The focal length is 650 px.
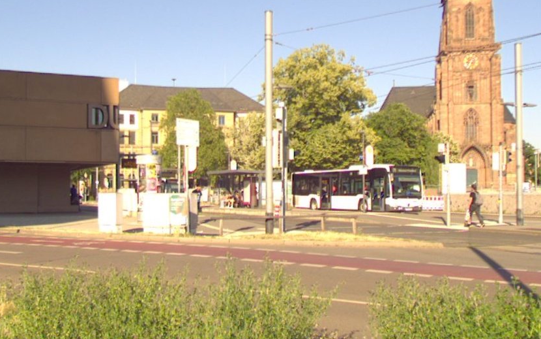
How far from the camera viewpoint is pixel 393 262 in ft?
45.8

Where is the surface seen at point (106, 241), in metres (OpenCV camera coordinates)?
(-4.86, 2.04, 18.88)

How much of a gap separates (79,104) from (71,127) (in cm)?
129

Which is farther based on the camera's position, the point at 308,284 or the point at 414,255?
the point at 414,255

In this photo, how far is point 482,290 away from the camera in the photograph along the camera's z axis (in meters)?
9.93

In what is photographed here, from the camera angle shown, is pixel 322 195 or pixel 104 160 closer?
pixel 104 160

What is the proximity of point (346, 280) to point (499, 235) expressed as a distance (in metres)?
14.4

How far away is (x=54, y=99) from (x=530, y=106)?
23401 millimetres

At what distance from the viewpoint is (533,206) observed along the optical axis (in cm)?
4179

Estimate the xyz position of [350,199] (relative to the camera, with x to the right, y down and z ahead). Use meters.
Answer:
(4.98, 1.85, 41.67)

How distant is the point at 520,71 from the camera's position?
87.8ft

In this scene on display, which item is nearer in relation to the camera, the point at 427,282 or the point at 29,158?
the point at 427,282

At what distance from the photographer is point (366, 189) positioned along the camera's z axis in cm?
4034

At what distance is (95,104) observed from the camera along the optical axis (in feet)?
117

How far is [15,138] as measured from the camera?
110ft

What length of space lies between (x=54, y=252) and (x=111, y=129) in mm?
21085

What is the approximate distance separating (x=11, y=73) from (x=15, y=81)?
49cm

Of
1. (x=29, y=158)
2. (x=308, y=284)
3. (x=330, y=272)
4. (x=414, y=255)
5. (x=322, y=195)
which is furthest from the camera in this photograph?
(x=322, y=195)

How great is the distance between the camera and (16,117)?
33.6m

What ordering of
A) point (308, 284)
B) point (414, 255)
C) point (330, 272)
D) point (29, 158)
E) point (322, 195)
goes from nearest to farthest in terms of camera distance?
point (308, 284), point (330, 272), point (414, 255), point (29, 158), point (322, 195)

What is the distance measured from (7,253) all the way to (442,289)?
10.1 m

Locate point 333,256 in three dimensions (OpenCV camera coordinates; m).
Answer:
(1.38, 1.89, 14.76)

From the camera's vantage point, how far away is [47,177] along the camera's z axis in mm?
37989
